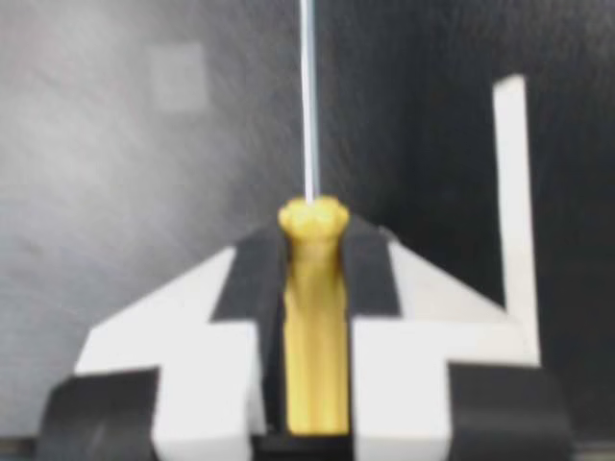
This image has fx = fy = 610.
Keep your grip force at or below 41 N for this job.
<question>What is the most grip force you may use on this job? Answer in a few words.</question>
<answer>41 N</answer>
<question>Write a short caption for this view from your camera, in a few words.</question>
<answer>Gripper around a yellow-handled screwdriver</answer>
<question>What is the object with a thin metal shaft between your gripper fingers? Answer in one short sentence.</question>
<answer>It looks like a screwdriver with a yellow handle.</answer>
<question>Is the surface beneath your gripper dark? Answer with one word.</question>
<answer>Yes</answer>
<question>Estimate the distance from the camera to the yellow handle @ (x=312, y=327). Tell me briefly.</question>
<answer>It's about 126 mm away.</answer>
